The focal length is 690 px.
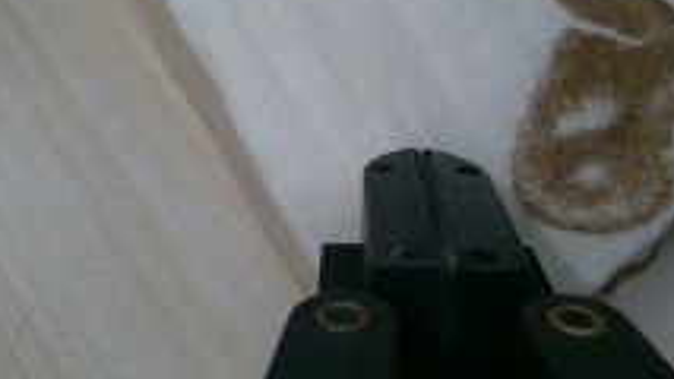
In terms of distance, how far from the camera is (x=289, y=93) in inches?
4.20

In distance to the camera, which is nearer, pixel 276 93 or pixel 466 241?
pixel 466 241

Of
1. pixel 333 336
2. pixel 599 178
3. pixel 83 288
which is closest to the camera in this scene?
pixel 333 336

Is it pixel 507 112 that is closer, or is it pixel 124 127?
pixel 507 112

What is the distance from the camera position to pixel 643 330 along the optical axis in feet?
0.351

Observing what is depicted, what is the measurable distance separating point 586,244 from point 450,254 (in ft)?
0.069

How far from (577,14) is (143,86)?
7.9 cm

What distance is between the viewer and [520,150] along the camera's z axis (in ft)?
0.307

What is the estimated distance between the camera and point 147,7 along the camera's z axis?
0.136 m

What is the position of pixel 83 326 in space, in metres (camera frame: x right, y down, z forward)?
(-0.043, 0.023, 0.119)

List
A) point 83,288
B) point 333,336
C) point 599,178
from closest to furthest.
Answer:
1. point 333,336
2. point 599,178
3. point 83,288

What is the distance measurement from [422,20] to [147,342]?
0.230ft

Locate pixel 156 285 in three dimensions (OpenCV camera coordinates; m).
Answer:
(-0.031, 0.016, 0.119)

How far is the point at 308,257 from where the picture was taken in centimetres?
11.3

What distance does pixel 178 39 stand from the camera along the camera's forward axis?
133 mm

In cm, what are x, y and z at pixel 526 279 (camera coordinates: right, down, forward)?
(2.1, 1.0, 7.5)

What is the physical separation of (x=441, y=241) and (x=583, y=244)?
0.021 meters

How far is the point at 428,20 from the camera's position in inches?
4.30

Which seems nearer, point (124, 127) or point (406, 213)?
point (406, 213)

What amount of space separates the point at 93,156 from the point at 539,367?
0.092 m

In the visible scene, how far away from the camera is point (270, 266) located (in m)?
0.118

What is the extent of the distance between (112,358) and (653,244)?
0.292ft

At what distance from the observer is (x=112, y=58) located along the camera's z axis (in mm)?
134
